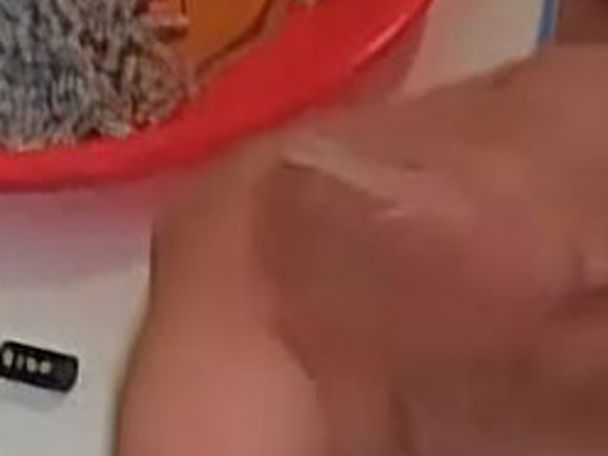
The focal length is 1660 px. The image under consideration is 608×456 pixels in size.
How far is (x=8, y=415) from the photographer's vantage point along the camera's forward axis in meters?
0.389

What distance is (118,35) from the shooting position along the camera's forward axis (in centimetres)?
48.8

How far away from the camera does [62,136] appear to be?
448 mm

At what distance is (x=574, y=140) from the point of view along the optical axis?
0.482ft

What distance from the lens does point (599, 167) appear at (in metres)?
0.148

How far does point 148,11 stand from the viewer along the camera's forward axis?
0.495 m

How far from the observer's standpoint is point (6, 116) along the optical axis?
1.469 ft
